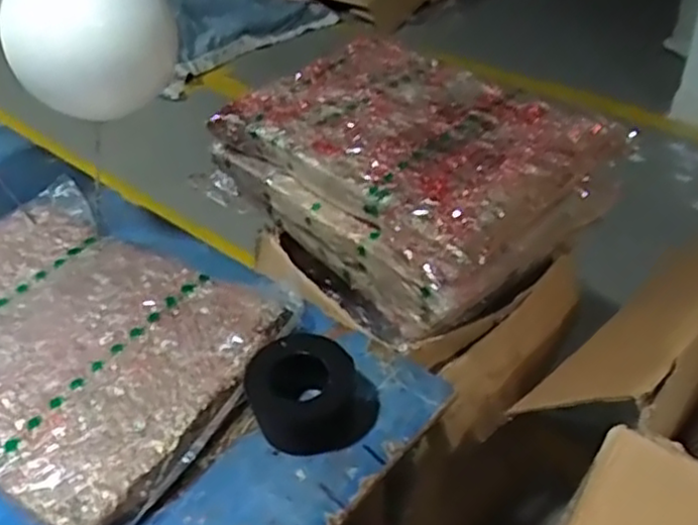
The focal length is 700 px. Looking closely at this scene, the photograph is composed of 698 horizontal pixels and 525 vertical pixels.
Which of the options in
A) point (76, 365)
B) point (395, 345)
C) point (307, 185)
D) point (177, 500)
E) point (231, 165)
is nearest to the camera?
point (177, 500)

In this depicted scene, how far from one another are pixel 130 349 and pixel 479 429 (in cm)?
53.6

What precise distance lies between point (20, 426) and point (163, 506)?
0.581 ft

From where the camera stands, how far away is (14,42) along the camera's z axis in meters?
0.816

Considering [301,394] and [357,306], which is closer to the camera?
[301,394]

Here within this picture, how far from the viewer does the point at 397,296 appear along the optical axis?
0.944 meters

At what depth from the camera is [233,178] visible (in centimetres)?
119.1

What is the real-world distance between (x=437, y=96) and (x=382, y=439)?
0.627 meters

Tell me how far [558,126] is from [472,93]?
7.17 inches

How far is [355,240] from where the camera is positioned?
0.976 m

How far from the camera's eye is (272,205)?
3.630 ft

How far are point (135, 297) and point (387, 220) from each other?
342 millimetres

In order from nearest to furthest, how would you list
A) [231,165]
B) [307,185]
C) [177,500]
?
[177,500] → [307,185] → [231,165]

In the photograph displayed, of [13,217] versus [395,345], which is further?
[13,217]

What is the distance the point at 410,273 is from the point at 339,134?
28.0cm

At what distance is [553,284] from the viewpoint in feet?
3.629

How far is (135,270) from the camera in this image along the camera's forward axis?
0.938m

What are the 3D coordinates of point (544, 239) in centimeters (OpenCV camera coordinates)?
(29.7, -3.5, 106.6)

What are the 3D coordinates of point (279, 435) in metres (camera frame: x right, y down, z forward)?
(-0.075, 0.189, 0.764)

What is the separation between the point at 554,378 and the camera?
1.483m

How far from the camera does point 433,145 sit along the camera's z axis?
1.029 meters

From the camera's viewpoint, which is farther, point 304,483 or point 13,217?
point 13,217

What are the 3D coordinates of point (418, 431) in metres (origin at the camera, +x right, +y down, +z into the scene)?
(0.076, 0.187, 0.775)
